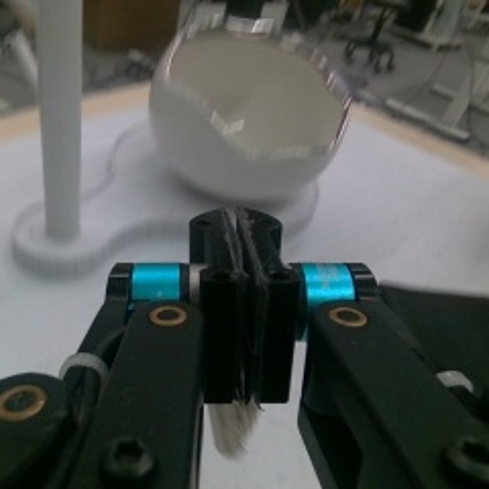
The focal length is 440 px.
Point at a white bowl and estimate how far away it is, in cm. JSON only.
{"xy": [249, 96], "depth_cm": 34.3}
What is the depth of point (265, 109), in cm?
34.2
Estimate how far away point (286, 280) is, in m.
0.08
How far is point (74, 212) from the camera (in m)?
0.25
